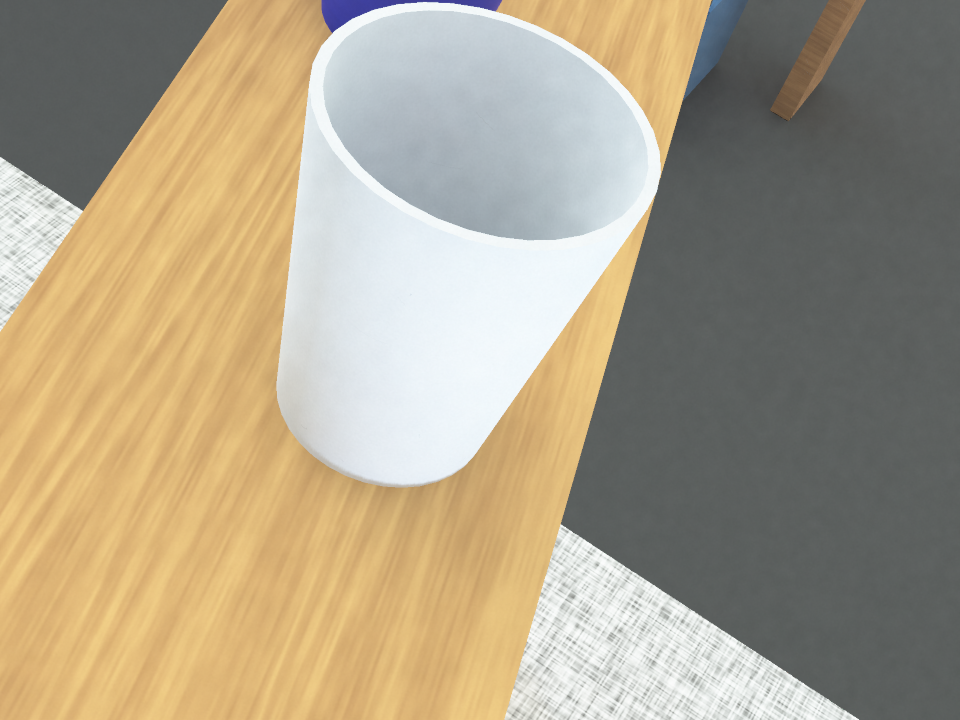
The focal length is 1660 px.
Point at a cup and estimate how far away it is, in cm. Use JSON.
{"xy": [419, 287], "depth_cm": 35.9}
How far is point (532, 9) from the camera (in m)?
0.584
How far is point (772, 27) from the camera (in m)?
3.057
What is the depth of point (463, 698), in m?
0.390
